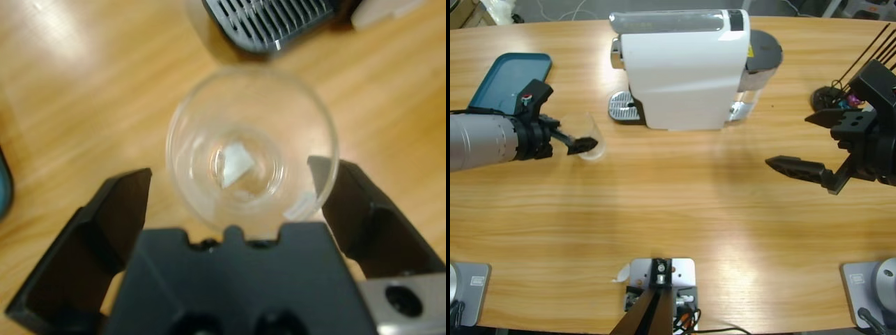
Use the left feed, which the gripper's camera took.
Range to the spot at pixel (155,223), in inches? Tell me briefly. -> The camera is 6.7 in from the spot at pixel (155,223).
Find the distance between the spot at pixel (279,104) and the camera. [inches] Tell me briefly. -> I'd estimate 6.6 in.
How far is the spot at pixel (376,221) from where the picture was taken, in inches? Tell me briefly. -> The camera is 2.9 in from the spot at pixel (376,221).
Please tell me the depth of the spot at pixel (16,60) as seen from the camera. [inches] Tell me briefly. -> Its depth is about 6.5 in.
